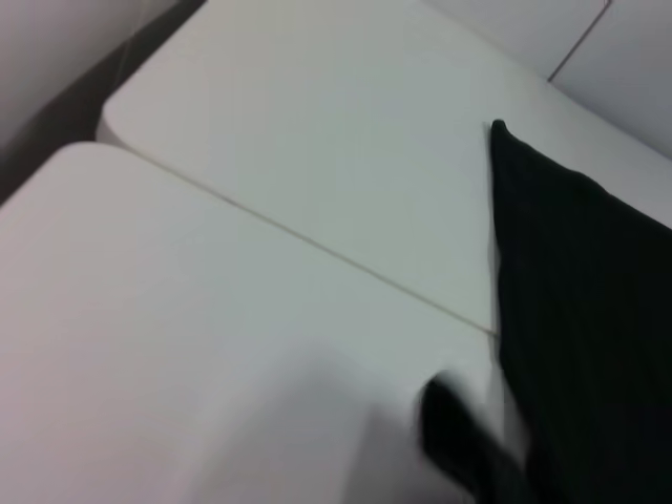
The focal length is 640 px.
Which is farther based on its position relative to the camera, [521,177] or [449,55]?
[449,55]

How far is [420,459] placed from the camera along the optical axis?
0.282 meters

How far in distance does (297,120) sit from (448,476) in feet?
0.860

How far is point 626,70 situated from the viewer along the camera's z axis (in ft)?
2.696

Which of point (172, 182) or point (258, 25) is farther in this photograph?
point (258, 25)

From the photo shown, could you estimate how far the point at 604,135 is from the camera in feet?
2.605

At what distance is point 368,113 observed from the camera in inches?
19.92

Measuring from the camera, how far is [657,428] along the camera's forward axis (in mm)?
380

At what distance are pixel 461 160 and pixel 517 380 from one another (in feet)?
0.771

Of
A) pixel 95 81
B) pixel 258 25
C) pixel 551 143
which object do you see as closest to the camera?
pixel 95 81

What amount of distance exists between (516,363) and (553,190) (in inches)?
9.99

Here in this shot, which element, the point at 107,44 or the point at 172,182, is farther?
the point at 107,44

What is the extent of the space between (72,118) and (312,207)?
173 mm

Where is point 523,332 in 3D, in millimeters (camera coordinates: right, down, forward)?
(116, 45, 384)

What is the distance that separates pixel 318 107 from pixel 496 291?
0.185 meters

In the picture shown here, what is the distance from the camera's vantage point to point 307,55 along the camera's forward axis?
52.7cm

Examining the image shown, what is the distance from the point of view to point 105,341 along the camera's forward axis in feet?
0.803

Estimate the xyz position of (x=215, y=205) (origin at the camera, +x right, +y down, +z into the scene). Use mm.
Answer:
(-59, -27, 336)

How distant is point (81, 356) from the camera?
0.773 ft

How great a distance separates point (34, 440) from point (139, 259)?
9.6 cm

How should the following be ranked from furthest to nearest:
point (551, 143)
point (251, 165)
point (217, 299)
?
1. point (551, 143)
2. point (251, 165)
3. point (217, 299)

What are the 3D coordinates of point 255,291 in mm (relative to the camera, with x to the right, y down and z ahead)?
(-35, 17, 305)

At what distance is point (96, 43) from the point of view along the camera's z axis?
0.420 meters
